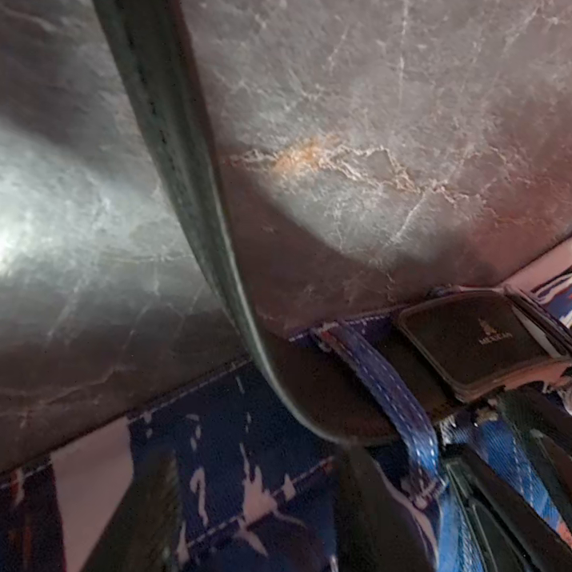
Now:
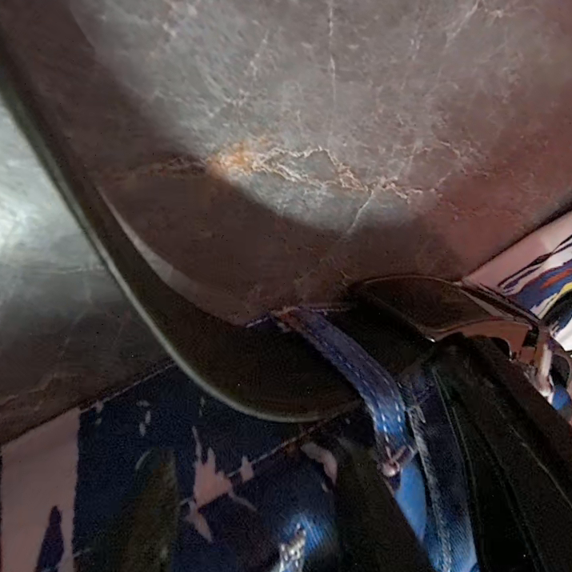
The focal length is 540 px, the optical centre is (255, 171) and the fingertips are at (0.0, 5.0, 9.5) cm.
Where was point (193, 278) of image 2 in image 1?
[250, 275]
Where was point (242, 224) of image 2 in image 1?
[302, 221]
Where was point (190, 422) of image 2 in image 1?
[237, 438]
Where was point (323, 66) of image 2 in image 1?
[393, 65]
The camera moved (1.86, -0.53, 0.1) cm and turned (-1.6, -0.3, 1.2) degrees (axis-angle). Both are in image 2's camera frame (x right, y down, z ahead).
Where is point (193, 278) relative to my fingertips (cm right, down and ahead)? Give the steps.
In image 1: (250, 275)
Lens distortion: small
Corrected for the turn = (250, 275) rotated by (1.6, 0.3, -1.2) degrees = (255, 259)
Parallax in x = 255 − 193 = 62 px
Pixels from centre = 255 − 255 = 0 px
Depth = (focal length × move right − pixels from centre × move ahead) / parallax = (540 × 1.86 − 0 × 0.1) / 62 = (1004.4 − 0) / 62 = 1004.4 / 62 = 16.2 cm
Right of the camera ≈ -1.9 cm
Down from the camera ≈ 3.0 cm
From the fingertips = (right, down, depth) − fingertips = (-1.9, 3.0, 16.2) − (0.0, 5.0, 9.5) = (-1.9, -2.0, 6.7) cm
Would the fingertips close on that exact spot? no
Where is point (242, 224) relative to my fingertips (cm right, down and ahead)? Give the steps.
In image 1: (302, 221)
Lens distortion: small
Corrected for the turn = (302, 221) rotated by (1.6, 0.3, -1.2) degrees = (306, 205)
Parallax in x = 306 − 242 = 64 px
Pixels from centre = 306 − 255 = 51 px
Depth = (focal length × move right − pixels from centre × move ahead) / parallax = (540 × 1.86 − 51 × 0.1) / 64 = (1004.4 − 5.1) / 64 = 999.3 / 64 = 15.6 cm
Right of the camera = (x − centre x) × depth / focal length = (242 − 255) × 15.6 / 540 = -0.4 cm
Down from the camera = (y − centre y) × depth / focal length = (224 − 171) × 15.6 / 540 = 1.5 cm
From the fingertips = (right, down, depth) − fingertips = (-0.4, 1.5, 15.6) − (0.0, 5.0, 9.5) = (-0.4, -3.5, 6.1) cm
Would the fingertips close on that exact spot? no
